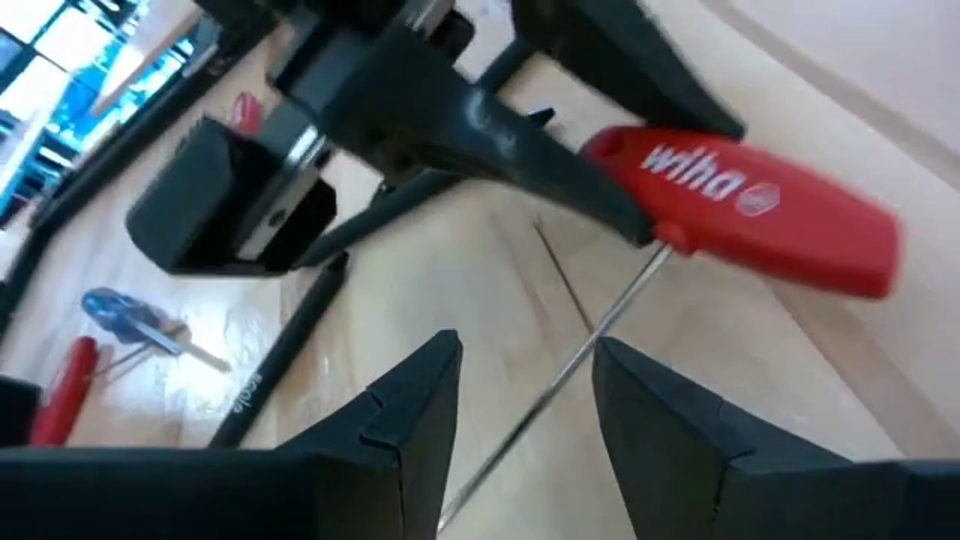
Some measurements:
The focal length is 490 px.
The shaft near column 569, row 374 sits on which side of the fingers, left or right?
Right
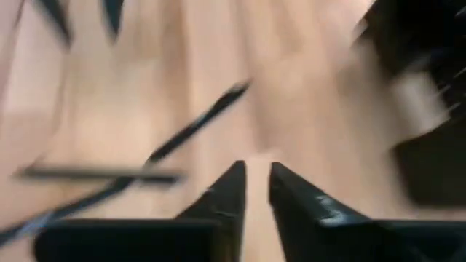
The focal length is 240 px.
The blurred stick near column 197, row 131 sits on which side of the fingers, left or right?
Left
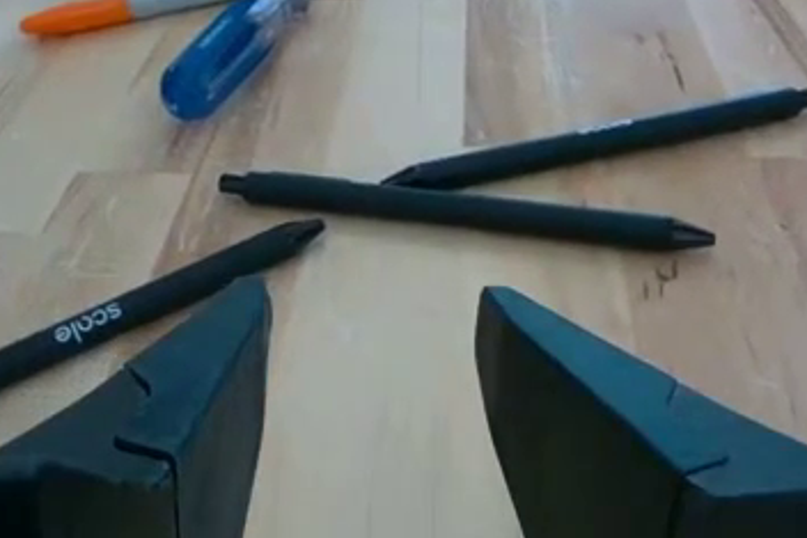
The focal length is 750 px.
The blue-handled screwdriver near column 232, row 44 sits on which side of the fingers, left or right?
Left
